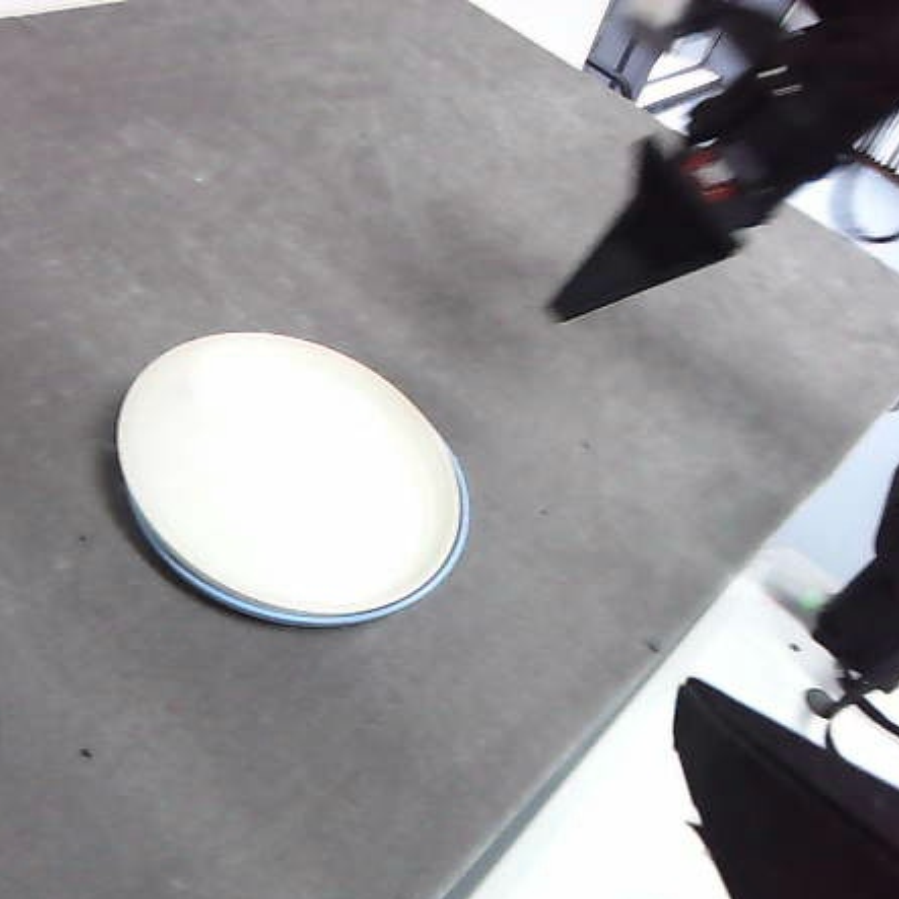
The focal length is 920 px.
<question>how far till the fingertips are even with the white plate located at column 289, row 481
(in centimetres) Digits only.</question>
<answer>40.5</answer>
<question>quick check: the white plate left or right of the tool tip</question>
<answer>left</answer>
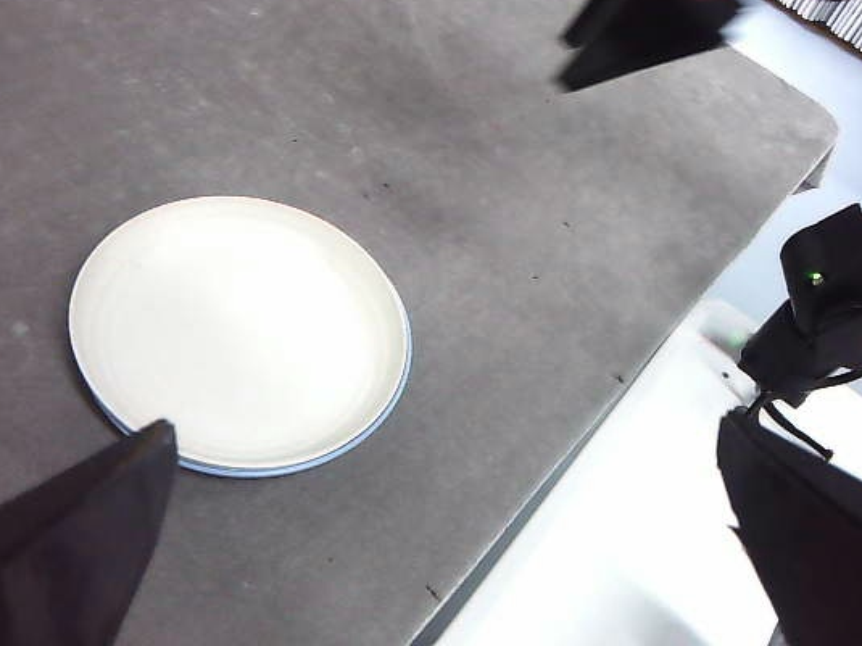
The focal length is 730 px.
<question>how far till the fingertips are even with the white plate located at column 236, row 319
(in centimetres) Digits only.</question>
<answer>33.4</answer>
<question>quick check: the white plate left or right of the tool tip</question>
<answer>left</answer>
